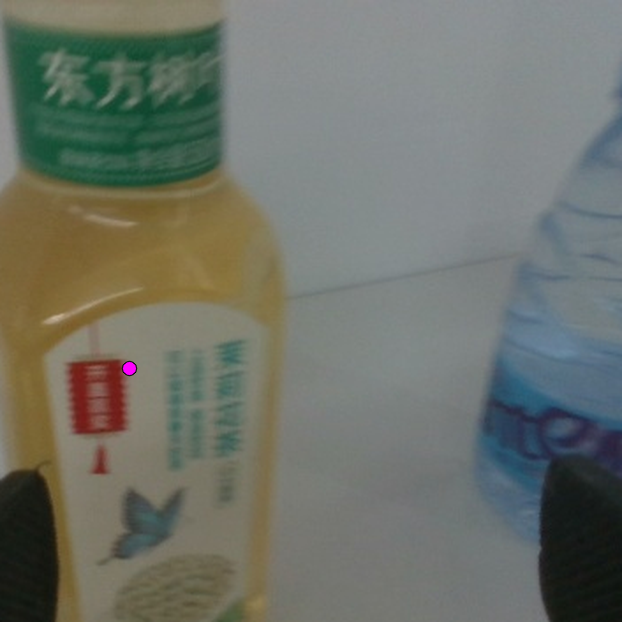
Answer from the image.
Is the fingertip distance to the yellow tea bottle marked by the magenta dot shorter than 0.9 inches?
no
